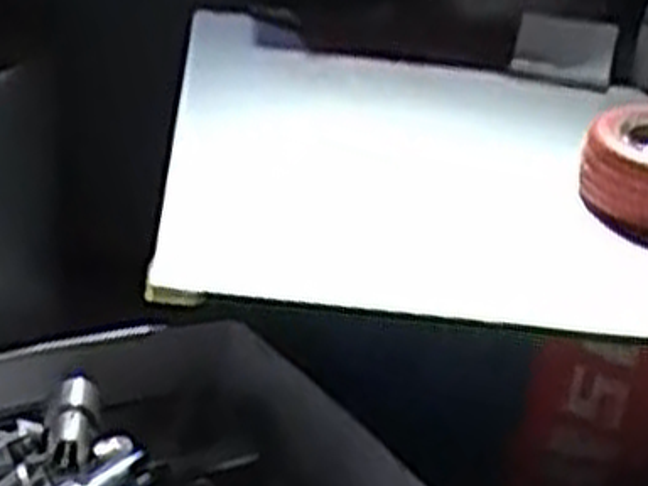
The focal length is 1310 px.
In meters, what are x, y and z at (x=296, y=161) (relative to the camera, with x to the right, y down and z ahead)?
(-0.021, -0.062, 0.993)

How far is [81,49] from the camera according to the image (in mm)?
1126

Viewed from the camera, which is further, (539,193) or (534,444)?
(539,193)

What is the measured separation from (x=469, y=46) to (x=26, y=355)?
0.45 m

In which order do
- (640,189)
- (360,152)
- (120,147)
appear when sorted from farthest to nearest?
(120,147)
(360,152)
(640,189)

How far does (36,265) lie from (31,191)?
0.10 m

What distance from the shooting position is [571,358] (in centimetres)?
91.9

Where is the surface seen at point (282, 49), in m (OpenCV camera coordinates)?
(-0.034, -0.155, 1.064)

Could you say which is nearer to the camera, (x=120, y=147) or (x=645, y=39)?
(x=645, y=39)

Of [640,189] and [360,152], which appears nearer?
[640,189]

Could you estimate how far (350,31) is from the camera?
1103 millimetres

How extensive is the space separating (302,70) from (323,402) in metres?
0.27

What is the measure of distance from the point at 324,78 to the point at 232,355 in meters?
0.24

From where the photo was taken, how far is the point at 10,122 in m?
1.09

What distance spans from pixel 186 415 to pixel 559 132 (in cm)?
38.7

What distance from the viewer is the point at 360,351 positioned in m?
1.00

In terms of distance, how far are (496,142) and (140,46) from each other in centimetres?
34.4

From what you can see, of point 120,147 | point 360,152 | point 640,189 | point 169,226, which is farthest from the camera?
point 120,147

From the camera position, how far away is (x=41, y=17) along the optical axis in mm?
1055

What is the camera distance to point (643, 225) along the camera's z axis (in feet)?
3.03

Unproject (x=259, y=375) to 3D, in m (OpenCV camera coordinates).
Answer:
(-0.054, 0.109, 1.082)

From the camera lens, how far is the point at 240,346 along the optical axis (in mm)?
1061

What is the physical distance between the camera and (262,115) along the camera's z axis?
1.00 metres
